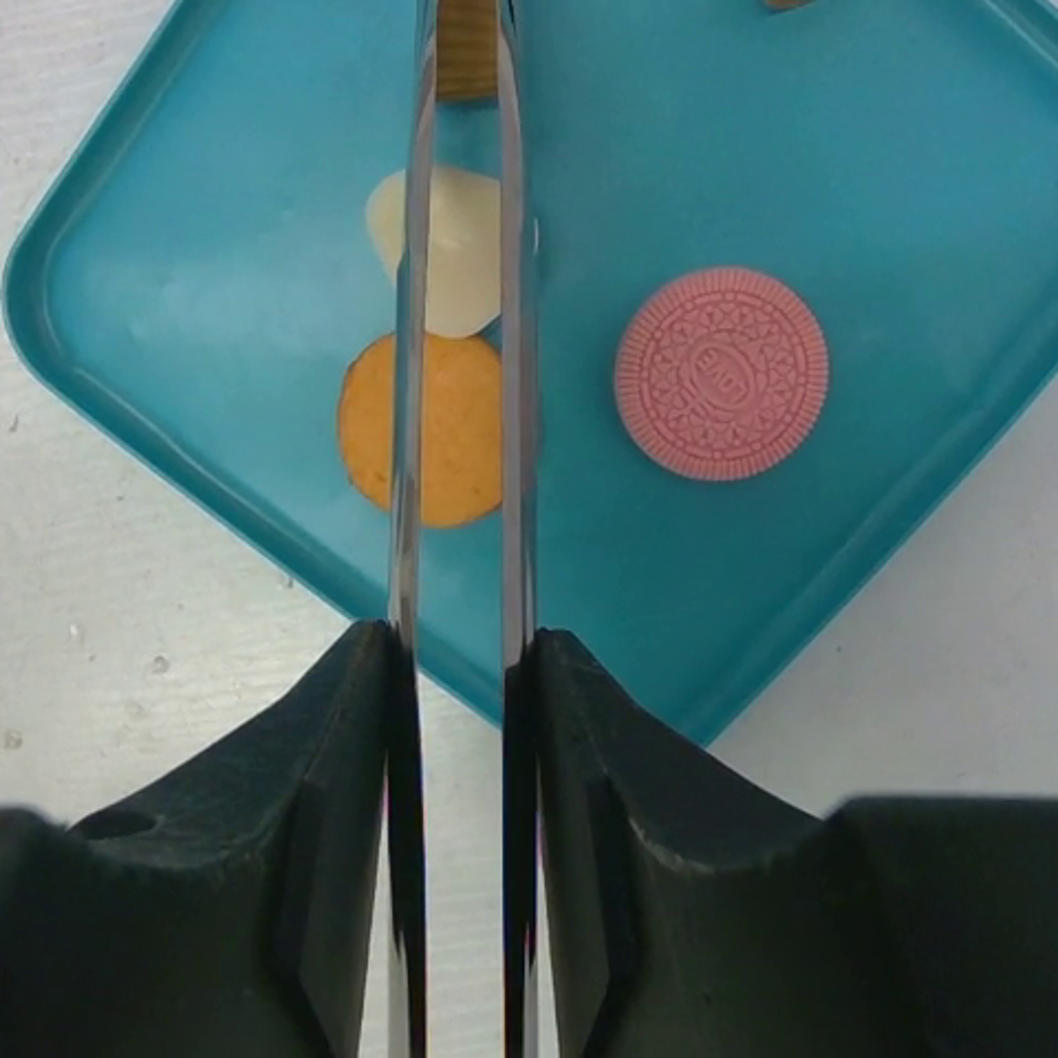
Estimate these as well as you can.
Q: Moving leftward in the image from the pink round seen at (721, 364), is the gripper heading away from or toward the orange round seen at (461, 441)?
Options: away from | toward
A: toward
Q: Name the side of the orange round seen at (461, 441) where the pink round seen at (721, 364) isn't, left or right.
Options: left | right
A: left
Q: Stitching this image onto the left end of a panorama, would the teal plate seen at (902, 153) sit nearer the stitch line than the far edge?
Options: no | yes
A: yes
